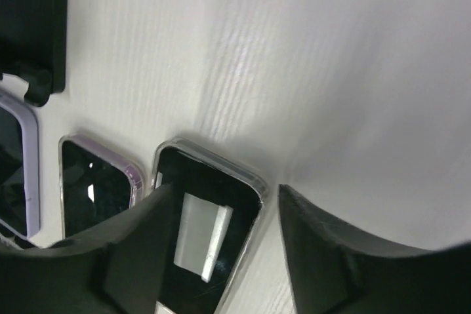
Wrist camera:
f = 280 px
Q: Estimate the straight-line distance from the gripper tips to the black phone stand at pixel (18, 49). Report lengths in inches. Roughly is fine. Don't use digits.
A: Seven inches
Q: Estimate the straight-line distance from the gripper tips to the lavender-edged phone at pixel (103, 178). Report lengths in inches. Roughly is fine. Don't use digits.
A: Four inches
